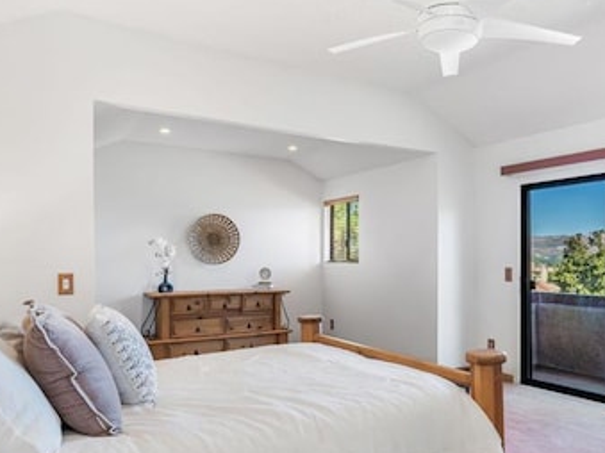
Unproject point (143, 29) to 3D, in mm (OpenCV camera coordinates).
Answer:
(-964, -1224, 3607)

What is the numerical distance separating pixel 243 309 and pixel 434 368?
353cm

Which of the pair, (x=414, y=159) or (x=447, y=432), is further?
(x=414, y=159)

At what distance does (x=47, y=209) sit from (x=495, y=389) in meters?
2.64

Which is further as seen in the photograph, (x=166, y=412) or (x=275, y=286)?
(x=275, y=286)

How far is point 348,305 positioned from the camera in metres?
6.27

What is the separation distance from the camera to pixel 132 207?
5.90 metres

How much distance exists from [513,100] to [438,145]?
831 mm

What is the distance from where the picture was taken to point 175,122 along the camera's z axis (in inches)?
201

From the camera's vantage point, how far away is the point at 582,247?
14.2 feet

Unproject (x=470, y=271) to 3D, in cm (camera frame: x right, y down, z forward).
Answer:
(171, 46, 521)

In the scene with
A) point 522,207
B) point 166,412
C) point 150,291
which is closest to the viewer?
point 166,412

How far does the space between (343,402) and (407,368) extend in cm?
65

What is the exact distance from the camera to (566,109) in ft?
13.8

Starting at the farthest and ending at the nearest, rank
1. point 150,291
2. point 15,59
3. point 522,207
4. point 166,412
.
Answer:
point 150,291 → point 522,207 → point 15,59 → point 166,412

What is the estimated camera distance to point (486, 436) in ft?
6.47

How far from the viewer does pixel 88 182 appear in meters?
3.38

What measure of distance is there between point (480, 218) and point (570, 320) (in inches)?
51.8

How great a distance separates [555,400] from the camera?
165 inches

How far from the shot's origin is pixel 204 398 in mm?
2093

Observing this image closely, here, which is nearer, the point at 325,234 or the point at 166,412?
the point at 166,412

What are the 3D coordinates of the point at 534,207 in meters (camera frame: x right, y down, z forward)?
(2.18, -0.17, 4.78)

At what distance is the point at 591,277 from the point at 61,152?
4029 millimetres
